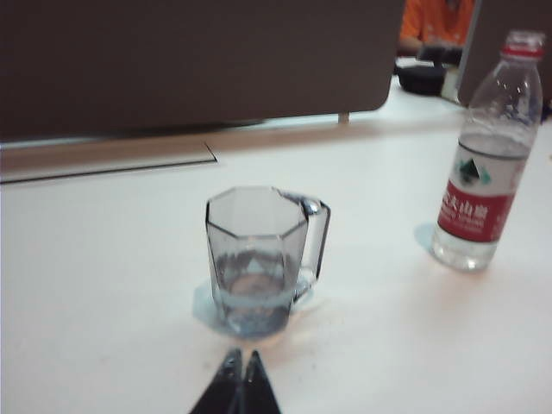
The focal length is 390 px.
How far is the mug near (259, 259) from where the picture was taken?
[A] 193 mm
[B] 277 mm
[B] 277 mm
How far is pixel (152, 316) from where the picture was taken?
[A] 338 mm
[B] 676 mm
[C] 1354 mm
[A] 338 mm
How far is pixel (212, 373) from where the picture was taken?
[A] 292 mm
[B] 134 mm
[C] 61 mm
[A] 292 mm
How far is pixel (39, 401) from where the picture was taken?
[A] 122 mm
[B] 56 mm
[C] 265 mm
[C] 265 mm
